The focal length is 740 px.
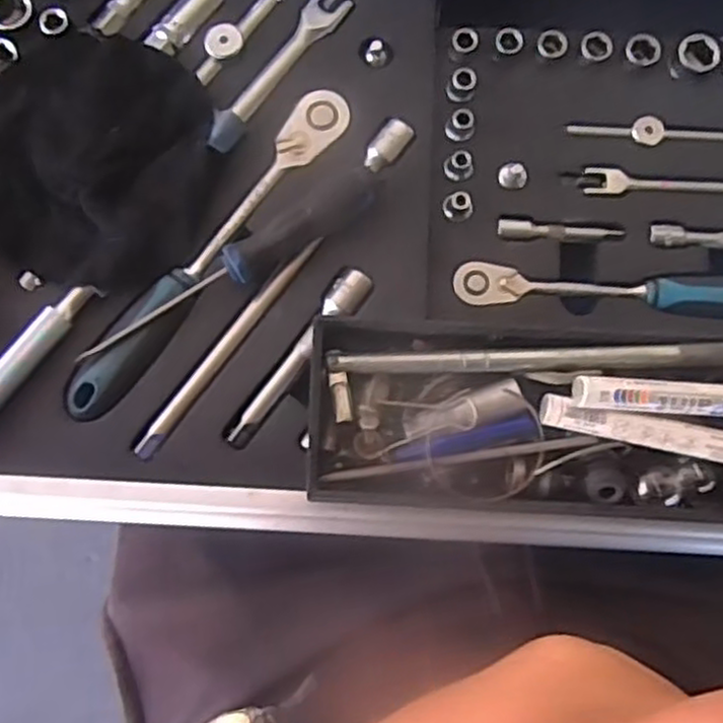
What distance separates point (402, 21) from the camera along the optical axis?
1.493ft

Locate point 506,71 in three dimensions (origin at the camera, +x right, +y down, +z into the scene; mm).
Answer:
(86, -175, 455)

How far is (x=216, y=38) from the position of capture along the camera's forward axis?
1.444ft

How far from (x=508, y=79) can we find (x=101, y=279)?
10.64 inches

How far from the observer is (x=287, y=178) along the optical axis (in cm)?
44.6

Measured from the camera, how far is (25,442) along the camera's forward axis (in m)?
0.405

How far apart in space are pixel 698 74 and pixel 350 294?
249 millimetres

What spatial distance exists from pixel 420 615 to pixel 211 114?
0.312 meters

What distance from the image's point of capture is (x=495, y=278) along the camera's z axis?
0.440 metres

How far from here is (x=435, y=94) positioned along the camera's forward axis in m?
0.453

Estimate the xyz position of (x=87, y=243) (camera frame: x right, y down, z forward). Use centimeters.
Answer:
(-16.0, -6.9, 42.0)

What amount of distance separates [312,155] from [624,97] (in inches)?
7.50

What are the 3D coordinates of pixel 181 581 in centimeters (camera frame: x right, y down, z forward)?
(-10.9, 13.2, 44.1)

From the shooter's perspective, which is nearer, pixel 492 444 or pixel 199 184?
pixel 492 444

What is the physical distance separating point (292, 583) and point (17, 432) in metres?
0.179

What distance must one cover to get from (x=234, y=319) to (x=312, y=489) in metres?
0.113

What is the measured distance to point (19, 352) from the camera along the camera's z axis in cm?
40.1

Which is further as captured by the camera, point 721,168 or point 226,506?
point 721,168

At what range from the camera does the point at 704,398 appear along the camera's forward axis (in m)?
0.369

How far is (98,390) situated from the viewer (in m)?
0.410
